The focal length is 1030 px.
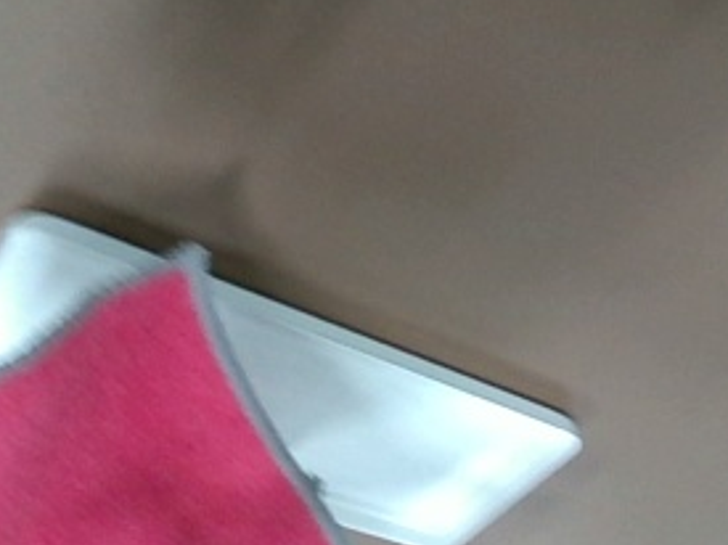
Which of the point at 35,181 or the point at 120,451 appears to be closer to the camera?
the point at 120,451

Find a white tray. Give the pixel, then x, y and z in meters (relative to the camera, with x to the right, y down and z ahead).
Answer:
[403, 429], at (0.017, 0.065, 0.422)

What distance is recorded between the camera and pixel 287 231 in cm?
34.6

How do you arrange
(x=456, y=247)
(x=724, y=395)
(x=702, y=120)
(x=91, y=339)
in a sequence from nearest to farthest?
1. (x=91, y=339)
2. (x=702, y=120)
3. (x=456, y=247)
4. (x=724, y=395)

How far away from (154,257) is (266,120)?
0.229 ft

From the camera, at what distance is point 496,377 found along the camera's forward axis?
1.331 feet

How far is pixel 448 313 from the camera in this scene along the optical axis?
377mm

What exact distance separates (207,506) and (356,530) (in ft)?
0.578

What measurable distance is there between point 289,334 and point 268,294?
0.019 m

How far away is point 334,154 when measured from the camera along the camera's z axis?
1.060ft

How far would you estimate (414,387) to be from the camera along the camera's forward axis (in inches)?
15.78

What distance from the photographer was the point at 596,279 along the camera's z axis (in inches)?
14.44

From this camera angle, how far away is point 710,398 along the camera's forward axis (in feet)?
1.375

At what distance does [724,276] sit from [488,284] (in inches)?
3.40

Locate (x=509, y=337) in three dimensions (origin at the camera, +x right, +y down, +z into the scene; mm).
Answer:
(56, 25, 388)

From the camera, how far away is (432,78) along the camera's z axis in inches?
11.95

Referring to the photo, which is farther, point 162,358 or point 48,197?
point 48,197

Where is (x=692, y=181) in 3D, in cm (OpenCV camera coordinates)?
(10.9, -3.0, 33.5)
